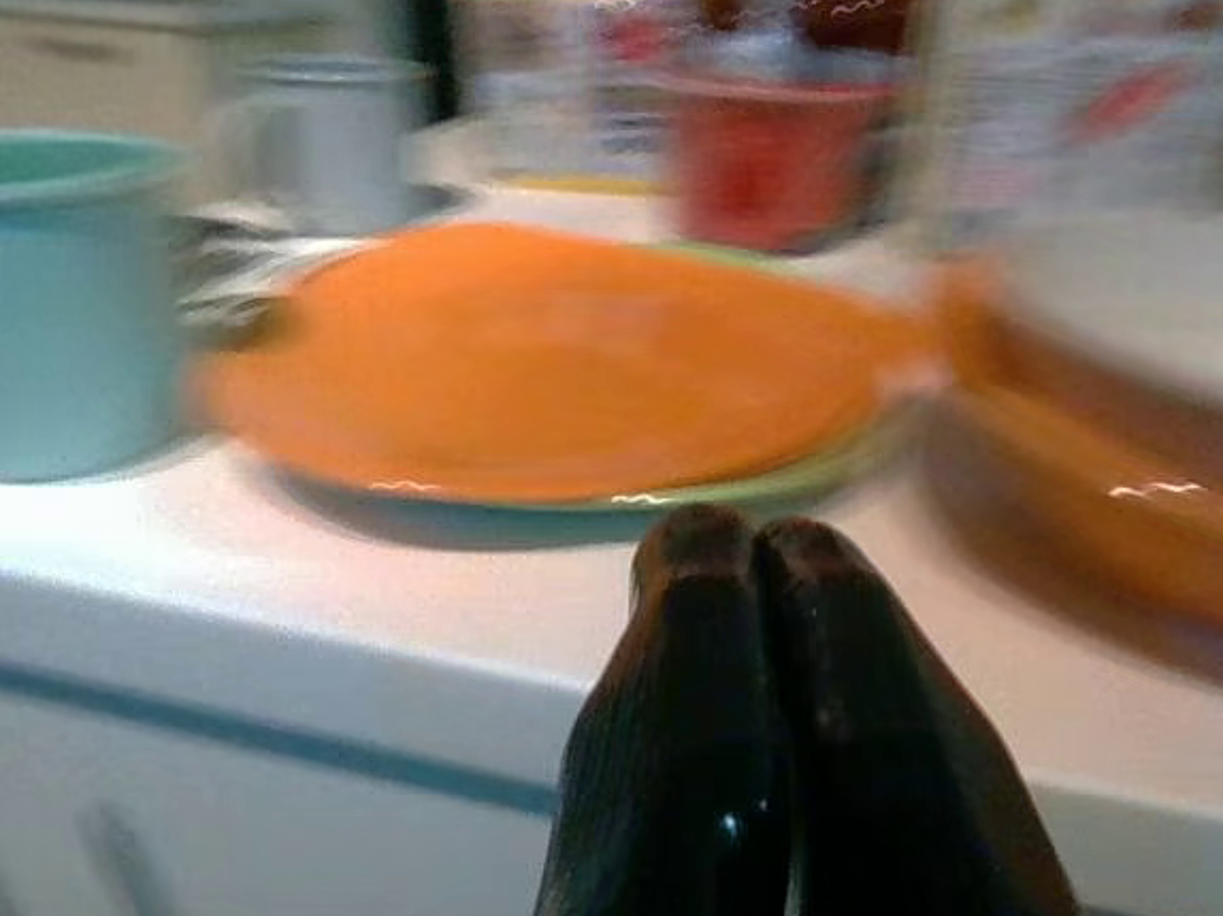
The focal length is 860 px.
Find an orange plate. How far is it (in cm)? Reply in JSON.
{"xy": [552, 363], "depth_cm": 30.8}
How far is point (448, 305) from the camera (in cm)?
34.1
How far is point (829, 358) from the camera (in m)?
0.296
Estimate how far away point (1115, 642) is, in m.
0.200
